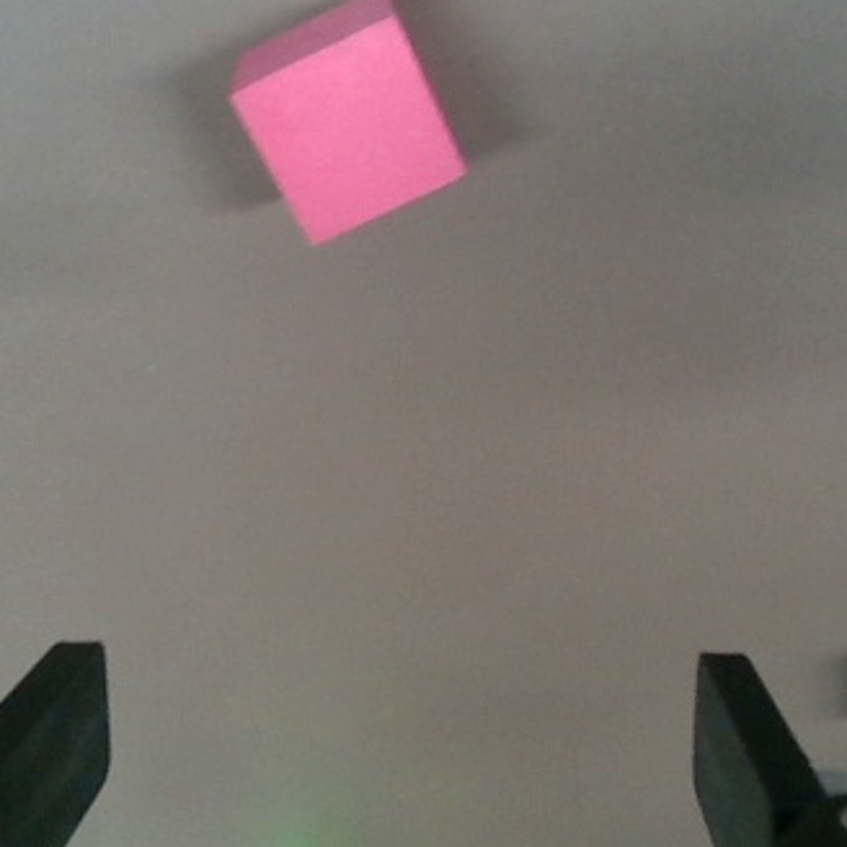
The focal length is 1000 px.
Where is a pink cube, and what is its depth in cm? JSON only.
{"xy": [334, 99], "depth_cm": 32.6}
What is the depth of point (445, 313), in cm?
43.4
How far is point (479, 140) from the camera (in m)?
0.400
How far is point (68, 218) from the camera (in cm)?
39.4
